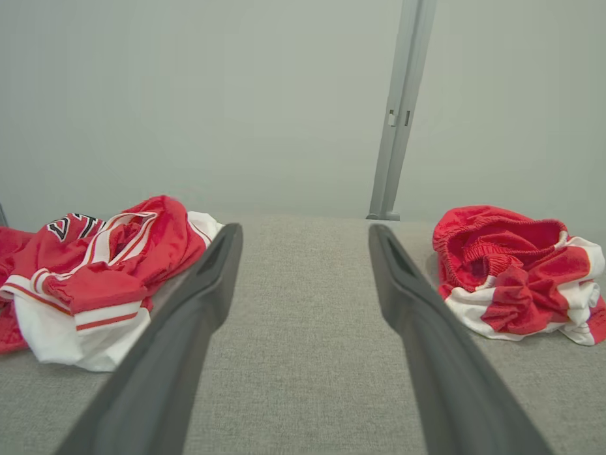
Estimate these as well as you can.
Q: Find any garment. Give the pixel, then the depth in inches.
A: column 521, row 283, 10.9 in
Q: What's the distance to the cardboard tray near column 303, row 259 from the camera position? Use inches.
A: Not visible.
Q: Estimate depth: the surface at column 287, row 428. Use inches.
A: 8.6
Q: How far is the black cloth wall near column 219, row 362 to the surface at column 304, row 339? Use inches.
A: Not in frame.
